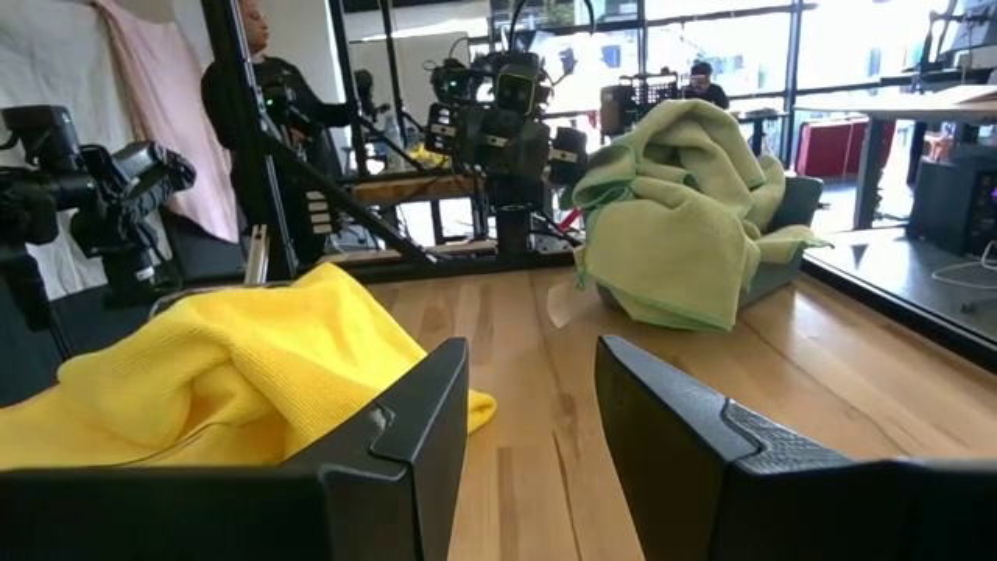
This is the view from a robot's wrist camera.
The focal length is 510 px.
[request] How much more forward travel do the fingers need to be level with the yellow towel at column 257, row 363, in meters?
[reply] 0.140
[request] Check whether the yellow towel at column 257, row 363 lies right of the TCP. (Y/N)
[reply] N.
